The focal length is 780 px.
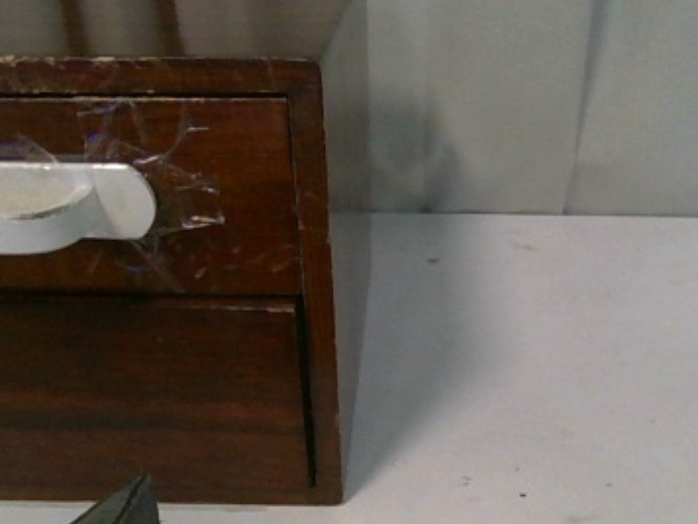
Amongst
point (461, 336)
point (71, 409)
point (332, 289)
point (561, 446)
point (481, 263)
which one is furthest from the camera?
point (481, 263)

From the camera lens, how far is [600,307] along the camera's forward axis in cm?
53.4

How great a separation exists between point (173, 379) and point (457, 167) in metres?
0.380

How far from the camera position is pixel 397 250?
0.619m

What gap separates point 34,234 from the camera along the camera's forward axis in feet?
0.893

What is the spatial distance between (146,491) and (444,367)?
0.392 meters

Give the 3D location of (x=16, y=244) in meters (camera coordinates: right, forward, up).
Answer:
(-0.112, 0.272, 0.006)

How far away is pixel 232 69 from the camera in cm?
27.6

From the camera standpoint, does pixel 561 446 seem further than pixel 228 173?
Yes

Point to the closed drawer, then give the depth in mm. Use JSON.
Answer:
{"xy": [234, 152], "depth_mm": 288}

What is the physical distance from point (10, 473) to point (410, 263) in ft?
1.061

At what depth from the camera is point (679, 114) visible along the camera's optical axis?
2.001ft

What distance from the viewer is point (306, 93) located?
276 mm

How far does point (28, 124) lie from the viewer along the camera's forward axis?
0.291 m

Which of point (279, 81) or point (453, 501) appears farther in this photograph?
point (453, 501)

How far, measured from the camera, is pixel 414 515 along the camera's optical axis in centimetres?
36.5

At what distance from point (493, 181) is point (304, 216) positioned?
38.6 cm

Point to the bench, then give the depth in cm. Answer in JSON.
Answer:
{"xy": [634, 367], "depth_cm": 47.1}

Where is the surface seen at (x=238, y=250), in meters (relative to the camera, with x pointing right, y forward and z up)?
(-0.042, 0.307, 0.004)
